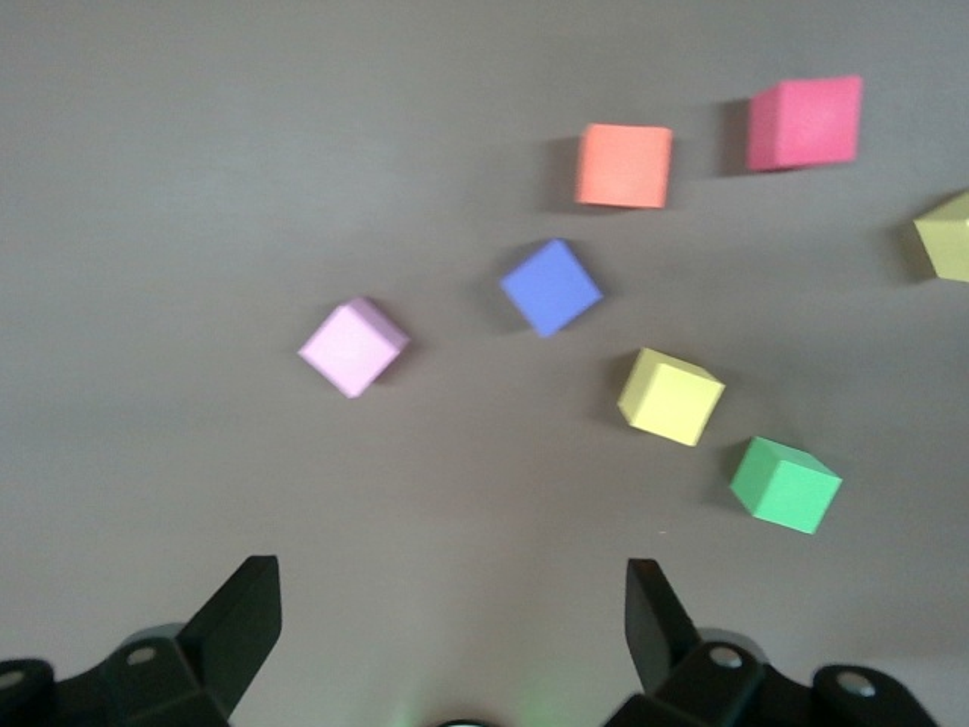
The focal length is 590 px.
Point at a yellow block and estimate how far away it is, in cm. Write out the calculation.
Pixel: (668, 400)
Endpoints: (629, 380), (709, 415)
Apparent size = √((709 − 629)² + (415 − 380)²) = 87 px
Real size ≈ 7.9 cm
Depth = focal length × real size ÷ apparent size = 590 × 7.9 ÷ 87 = 53.6 cm
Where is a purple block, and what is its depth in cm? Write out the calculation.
Pixel: (355, 344)
Endpoints: (325, 376), (382, 314)
Apparent size = √((382 − 325)² + (376 − 314)²) = 84 px
Real size ≈ 8.0 cm
Depth = focal length × real size ÷ apparent size = 590 × 8.0 ÷ 84 = 56.2 cm
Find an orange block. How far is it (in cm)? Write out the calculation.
Pixel: (624, 159)
Endpoints: (578, 162), (667, 168)
Apparent size = √((667 − 578)² + (168 − 162)²) = 89 px
Real size ≈ 7.1 cm
Depth = focal length × real size ÷ apparent size = 590 × 7.1 ÷ 89 = 47.1 cm
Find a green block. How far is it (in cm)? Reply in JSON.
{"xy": [785, 488], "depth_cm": 53.0}
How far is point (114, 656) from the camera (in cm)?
10.5
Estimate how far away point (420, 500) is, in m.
0.618
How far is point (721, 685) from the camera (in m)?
0.097
